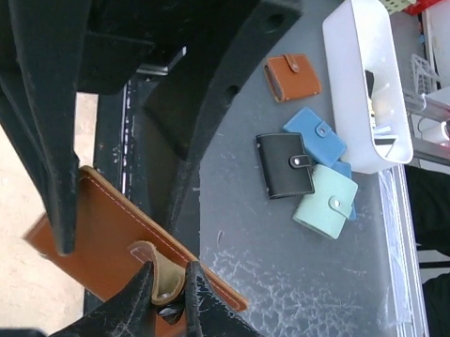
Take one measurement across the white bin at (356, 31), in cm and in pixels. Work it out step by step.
Physical size: about 12.8 cm
Opposite edges: (331, 88), (398, 76)
Size in the image = sqrt((398 - 331)^2 + (88 - 76)^2) = 68 px
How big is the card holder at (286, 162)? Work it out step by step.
Physical size: about 10.4 cm
Opposite edges: (280, 133), (291, 196)
Size in the image = sqrt((291 - 280)^2 + (196 - 133)^2) = 64 px
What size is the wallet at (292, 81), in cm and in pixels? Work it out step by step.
Physical size: about 7.9 cm
Opposite edges: (286, 55), (297, 98)
Size in the image = sqrt((297 - 286)^2 + (98 - 55)^2) = 44 px
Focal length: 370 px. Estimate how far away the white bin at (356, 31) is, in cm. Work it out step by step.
Depth = focal length * physical size / size in the image = 370 * 12.8 / 68 = 69.6 cm
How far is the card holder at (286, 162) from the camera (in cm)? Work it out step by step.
Depth = focal length * physical size / size in the image = 370 * 10.4 / 64 = 60.1 cm
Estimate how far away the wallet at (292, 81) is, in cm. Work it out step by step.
Depth = focal length * physical size / size in the image = 370 * 7.9 / 44 = 66.4 cm
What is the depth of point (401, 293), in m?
0.670
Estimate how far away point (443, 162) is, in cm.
82.3
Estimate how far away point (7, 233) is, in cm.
40.4
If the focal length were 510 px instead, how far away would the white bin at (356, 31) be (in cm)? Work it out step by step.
Depth = focal length * physical size / size in the image = 510 * 12.8 / 68 = 96.0 cm
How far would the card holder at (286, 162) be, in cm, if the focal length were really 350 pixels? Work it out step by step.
Depth = focal length * physical size / size in the image = 350 * 10.4 / 64 = 56.9 cm
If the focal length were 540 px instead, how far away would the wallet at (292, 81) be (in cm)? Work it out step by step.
Depth = focal length * physical size / size in the image = 540 * 7.9 / 44 = 97.0 cm
